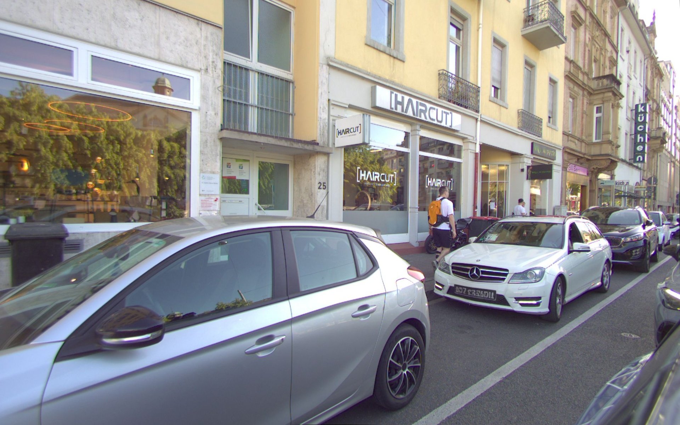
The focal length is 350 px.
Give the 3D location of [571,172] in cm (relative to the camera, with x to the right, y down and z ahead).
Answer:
(1264, -186, 1881)

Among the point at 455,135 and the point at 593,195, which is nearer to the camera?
the point at 455,135

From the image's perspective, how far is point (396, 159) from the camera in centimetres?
1021

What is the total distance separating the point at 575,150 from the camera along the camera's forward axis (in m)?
18.9

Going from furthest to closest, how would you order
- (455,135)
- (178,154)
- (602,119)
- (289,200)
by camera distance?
(602,119) > (455,135) > (289,200) > (178,154)

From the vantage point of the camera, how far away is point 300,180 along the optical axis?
817cm

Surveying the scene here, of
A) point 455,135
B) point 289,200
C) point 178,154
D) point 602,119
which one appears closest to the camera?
point 178,154

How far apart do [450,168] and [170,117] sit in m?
8.78

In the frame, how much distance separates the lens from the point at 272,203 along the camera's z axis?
9.12 metres

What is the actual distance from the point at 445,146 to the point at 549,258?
1000 cm

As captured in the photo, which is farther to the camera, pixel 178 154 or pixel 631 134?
pixel 631 134

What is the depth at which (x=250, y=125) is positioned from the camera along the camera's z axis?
25.0 feet

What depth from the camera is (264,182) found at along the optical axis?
9.42 m

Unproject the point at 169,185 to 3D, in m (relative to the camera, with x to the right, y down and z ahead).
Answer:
(-3.56, -0.47, 7.54)

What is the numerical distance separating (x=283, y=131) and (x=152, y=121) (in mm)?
3385

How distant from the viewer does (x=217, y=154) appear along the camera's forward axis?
7126mm

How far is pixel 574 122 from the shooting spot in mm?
19766

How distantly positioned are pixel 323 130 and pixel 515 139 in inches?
393

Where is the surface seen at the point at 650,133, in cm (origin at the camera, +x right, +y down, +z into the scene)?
(2560, -585, 2857)

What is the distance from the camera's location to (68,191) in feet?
16.0

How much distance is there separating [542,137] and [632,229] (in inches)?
324

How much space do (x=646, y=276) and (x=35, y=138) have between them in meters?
18.5

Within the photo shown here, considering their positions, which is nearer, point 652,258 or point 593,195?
point 652,258
